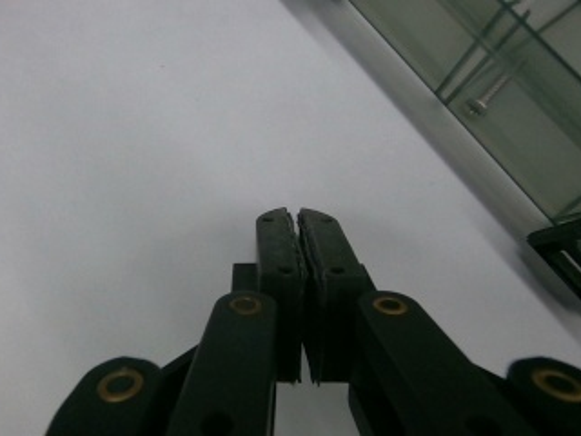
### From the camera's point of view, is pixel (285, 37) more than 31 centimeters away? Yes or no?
no

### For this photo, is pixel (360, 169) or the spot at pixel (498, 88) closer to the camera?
the spot at pixel (498, 88)

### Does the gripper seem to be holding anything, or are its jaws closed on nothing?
Its jaws are closed on nothing

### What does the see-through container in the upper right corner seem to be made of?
Clear glass or plastic

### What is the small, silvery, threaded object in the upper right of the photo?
It looks like a metal screw or bolt.

